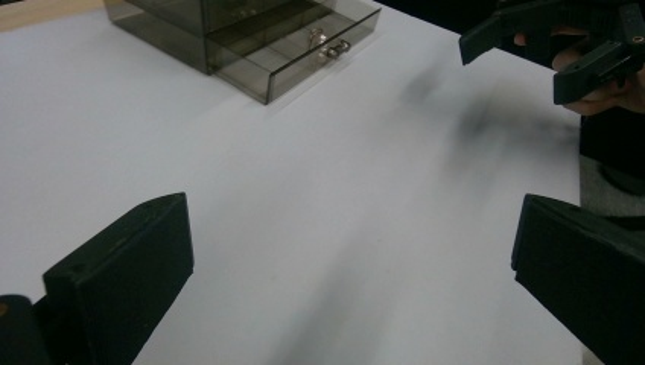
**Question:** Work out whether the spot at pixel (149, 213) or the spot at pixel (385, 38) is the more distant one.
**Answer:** the spot at pixel (385, 38)

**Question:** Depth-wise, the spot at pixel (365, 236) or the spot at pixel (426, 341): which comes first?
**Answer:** the spot at pixel (426, 341)

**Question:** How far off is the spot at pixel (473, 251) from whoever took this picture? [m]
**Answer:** approx. 0.23 m

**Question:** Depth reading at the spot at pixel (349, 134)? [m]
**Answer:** approx. 0.29 m

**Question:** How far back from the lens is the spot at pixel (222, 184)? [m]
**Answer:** approx. 0.23 m

